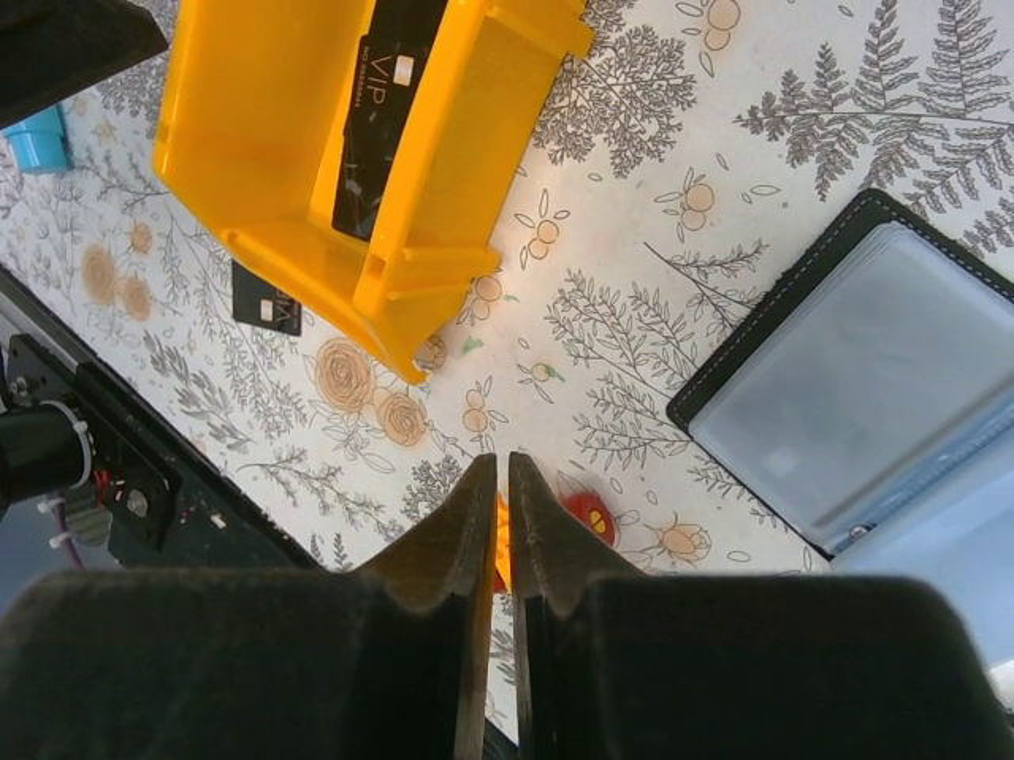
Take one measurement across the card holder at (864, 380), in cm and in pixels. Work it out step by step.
Actual size: about 10.1 cm
Opposite edges: (764, 500), (978, 261)
Apparent size = sqrt((978 - 764)^2 + (500 - 261)^2) = 321 px
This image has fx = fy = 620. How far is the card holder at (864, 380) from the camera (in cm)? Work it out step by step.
Depth = focal length * actual size / apparent size = 620 * 10.1 / 321 = 19.5 cm
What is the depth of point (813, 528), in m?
0.22
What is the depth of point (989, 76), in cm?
17.9
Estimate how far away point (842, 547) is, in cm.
21.7
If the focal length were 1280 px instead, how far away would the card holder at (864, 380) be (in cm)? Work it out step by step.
Depth = focal length * actual size / apparent size = 1280 * 10.1 / 321 = 40.3 cm
